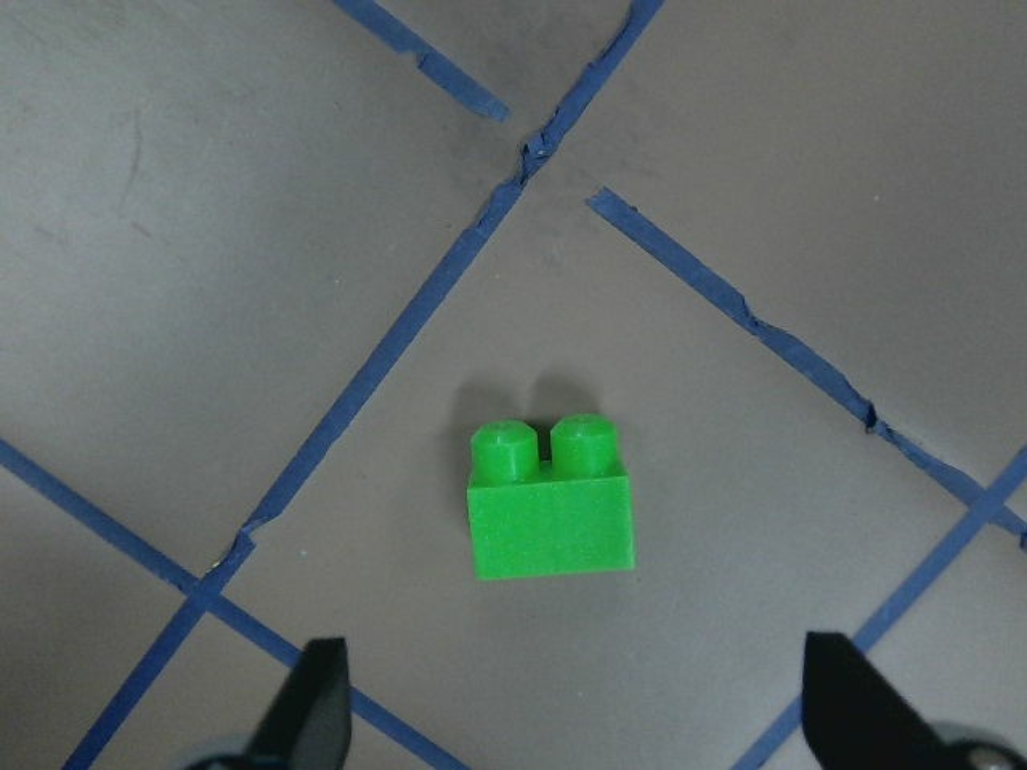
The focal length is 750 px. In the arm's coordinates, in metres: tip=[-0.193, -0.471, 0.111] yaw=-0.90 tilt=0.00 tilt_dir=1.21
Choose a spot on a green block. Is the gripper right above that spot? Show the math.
Green block: at (546, 502)
Where the gripper would land: (552, 519)
Gap right in the picture ≈ -0.003 m
Gap up in the picture ≈ 0.006 m
Picture right, in the arm's axes = (cos(yaw), sin(yaw)) = (cos(-0.90), sin(-0.90)) = (0.622, -0.783)
Picture up, in the arm's axes = (-sin(yaw), cos(yaw)) = (0.783, 0.622)
Move = gap right * picture right + gap up * picture up = -0.003 * (0.622, -0.783) + 0.006 * (0.783, 0.622) = (0.003, 0.006) m
New position = tip + move = (-0.193, -0.471) + (0.003, 0.006) = (-0.190, -0.465) m
Length of the move = sqrt(0.003^2 + 0.006^2) = 0.007 m
Lined up (within 0.02 m)? 0.007 < 0.02, so yes
